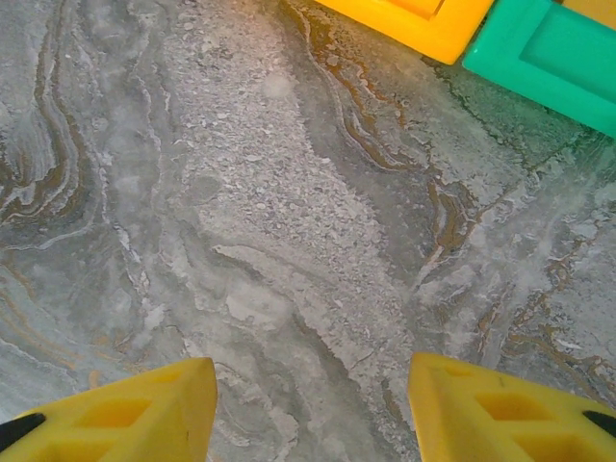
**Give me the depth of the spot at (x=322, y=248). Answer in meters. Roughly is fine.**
Maybe 0.15 meters.

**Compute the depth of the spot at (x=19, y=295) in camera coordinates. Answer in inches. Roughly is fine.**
Roughly 5 inches from the viewpoint.

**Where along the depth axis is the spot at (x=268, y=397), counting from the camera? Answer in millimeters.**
Somewhere near 134 millimeters.

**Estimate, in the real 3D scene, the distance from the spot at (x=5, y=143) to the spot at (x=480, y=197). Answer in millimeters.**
Somewhere around 193 millimeters.

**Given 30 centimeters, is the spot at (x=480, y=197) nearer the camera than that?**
yep

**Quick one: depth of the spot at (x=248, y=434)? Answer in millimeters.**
Its depth is about 131 millimeters.

